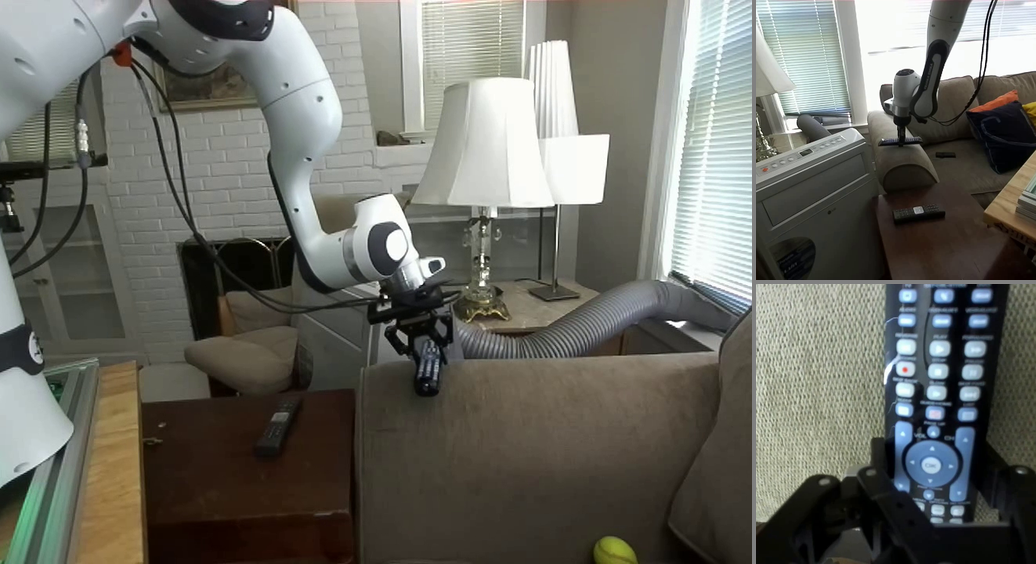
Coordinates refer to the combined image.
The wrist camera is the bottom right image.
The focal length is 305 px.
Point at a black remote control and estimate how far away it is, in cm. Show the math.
Pixel: (938, 390)
Opposite edges: (885, 392), (991, 394)
Span in pixels = √((991 - 885)² + (394 - 392)²) = 106 px
Physical span ≈ 4.7 cm
Depth = focal length × physical span / span in pixels = 305 × 4.7 / 106 = 13.5 cm
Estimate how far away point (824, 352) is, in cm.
18.9
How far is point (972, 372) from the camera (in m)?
0.130
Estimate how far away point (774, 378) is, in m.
0.202
